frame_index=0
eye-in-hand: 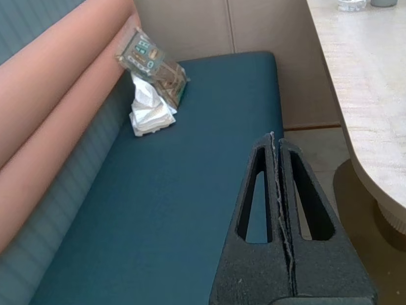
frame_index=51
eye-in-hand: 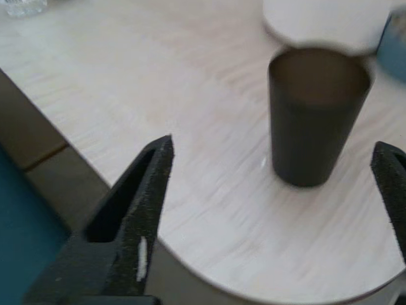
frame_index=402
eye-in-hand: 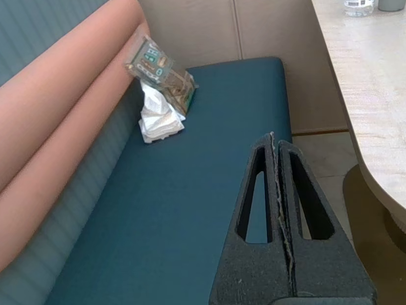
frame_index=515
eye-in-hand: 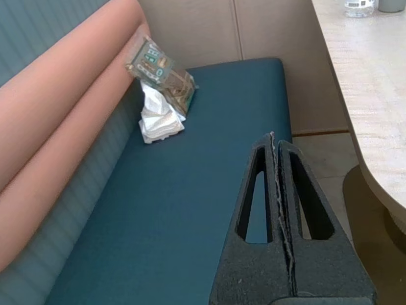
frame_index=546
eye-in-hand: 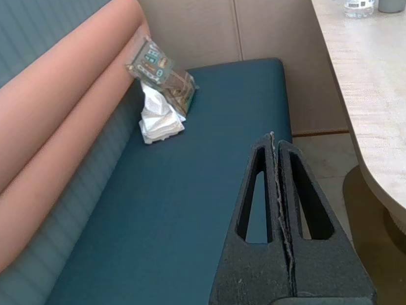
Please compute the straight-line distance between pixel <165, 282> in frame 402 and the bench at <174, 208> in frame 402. 197mm.
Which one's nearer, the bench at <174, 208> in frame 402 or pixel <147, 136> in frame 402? The bench at <174, 208> in frame 402.
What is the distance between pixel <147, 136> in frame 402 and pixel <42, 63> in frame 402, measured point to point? 383mm.
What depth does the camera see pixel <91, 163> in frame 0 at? 948mm.
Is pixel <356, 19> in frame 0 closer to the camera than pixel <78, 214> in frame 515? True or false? True.
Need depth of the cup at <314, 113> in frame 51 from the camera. 213mm.
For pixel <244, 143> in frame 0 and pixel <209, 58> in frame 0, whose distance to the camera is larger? Pixel <209, 58> in frame 0.
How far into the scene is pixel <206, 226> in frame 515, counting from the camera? 732mm.
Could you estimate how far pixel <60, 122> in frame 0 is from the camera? 763mm.
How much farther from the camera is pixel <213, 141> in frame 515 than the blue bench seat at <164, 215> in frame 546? 192mm.
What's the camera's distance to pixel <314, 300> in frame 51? 228mm.
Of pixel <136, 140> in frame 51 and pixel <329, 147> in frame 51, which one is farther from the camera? Pixel <136, 140> in frame 51.
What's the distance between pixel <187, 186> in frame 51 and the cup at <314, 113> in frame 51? 149mm.
